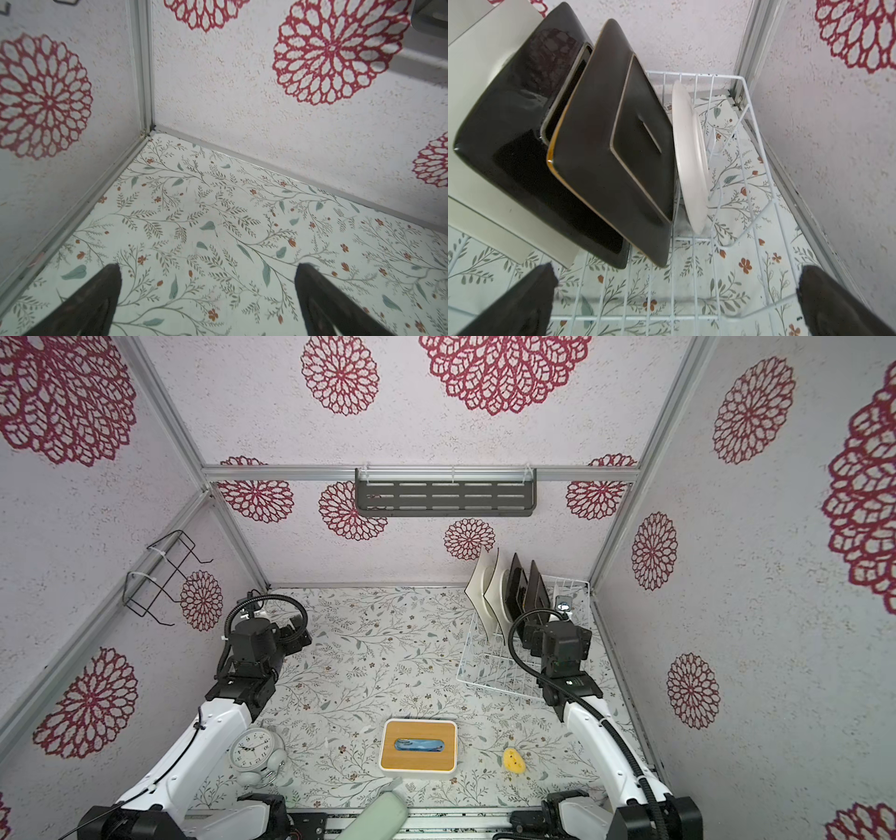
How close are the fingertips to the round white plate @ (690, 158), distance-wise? 160 mm
